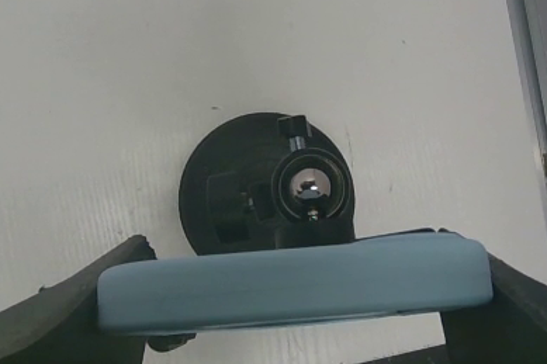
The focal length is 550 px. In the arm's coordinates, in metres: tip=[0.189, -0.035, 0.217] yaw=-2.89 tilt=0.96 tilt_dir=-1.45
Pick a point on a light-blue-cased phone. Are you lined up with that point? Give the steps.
Light-blue-cased phone: at (256, 294)
Where the gripper would land if lowered vertically: (294, 242)
Error right in the image ≈ -0.014 m
Error up in the image ≈ -0.008 m
Image right, in the arm's axes = (cos(yaw), sin(yaw)) = (cos(-2.89), sin(-2.89)) = (-0.969, -0.249)
Image up, in the arm's axes = (-sin(yaw), cos(yaw)) = (0.249, -0.969)
Move = error right × image right + error up × image up = -0.014 × (-0.969, -0.249) + (-0.008) × (0.249, -0.969) = (0.012, 0.011) m
New position = tip + move = (0.189, -0.035) + (0.012, 0.011) = (0.201, -0.024) m
Distance to move = √(0.012² + 0.011²) = 0.016 m
Lined up (within 0.02 m)? 0.016 < 0.02, so yes
